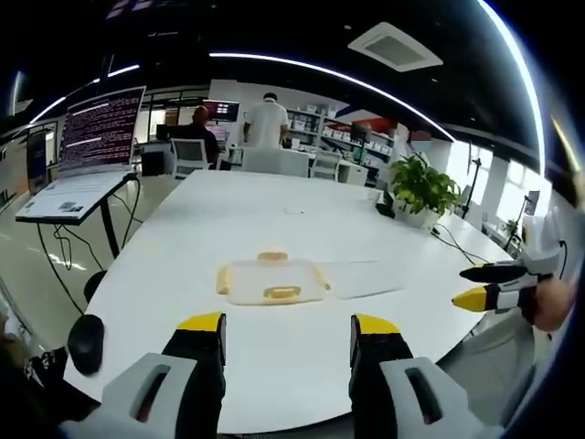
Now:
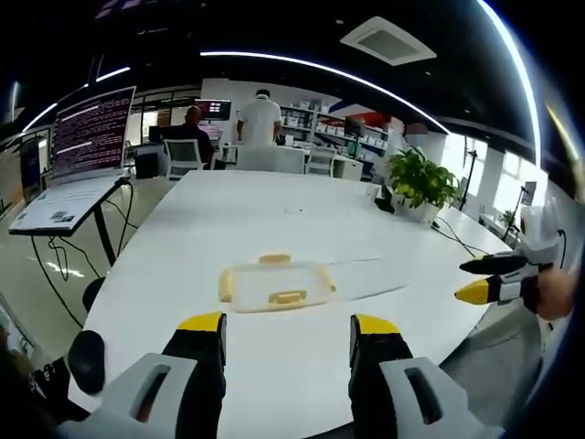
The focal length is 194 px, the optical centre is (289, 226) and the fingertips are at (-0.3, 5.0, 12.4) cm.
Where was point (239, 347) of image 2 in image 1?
[236, 339]
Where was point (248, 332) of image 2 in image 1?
[245, 324]
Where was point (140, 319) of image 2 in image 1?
[139, 310]
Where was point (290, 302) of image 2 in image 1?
[284, 297]
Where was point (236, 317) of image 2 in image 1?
[232, 309]
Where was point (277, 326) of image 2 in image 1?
[271, 319]
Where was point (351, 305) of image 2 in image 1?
[346, 304]
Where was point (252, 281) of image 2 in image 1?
[249, 276]
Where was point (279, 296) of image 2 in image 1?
[274, 291]
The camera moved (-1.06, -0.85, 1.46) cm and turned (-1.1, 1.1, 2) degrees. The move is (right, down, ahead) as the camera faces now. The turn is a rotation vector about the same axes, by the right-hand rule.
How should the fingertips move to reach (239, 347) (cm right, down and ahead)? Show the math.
In image 1: (236, 339)
Lens distortion: too large to triangulate
Estimated depth ~ 21.4 cm
Right of the camera ~ -6.7 cm
Down from the camera ~ 16.2 cm
Offset = (right, down, depth) - fingertips = (-6.7, 16.2, 21.4) - (-0.3, 5.0, 12.4) = (-6.4, 11.2, 9.0) cm
Would closing now pinch that exact spot? no
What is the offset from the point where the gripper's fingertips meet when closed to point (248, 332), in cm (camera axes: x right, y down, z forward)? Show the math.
In image 1: (245, 324)
Lens distortion: too large to triangulate
Estimated depth ~ 24.0 cm
Right of the camera ~ -5.9 cm
Down from the camera ~ 15.0 cm
Offset = (right, down, depth) - fingertips = (-5.9, 15.0, 24.0) - (-0.3, 5.0, 12.4) = (-5.6, 10.0, 11.6) cm
Would closing now pinch that exact spot? no
